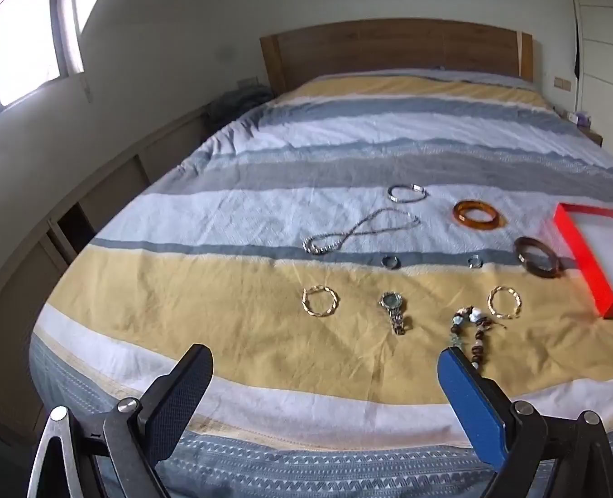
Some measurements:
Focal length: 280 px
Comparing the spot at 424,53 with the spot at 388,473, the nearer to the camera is the spot at 388,473.
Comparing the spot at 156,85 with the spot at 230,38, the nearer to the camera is the spot at 156,85.
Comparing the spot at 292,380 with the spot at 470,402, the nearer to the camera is the spot at 470,402.
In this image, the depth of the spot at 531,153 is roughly 0.416 m.
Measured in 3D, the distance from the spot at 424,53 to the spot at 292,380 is 1.869 m.
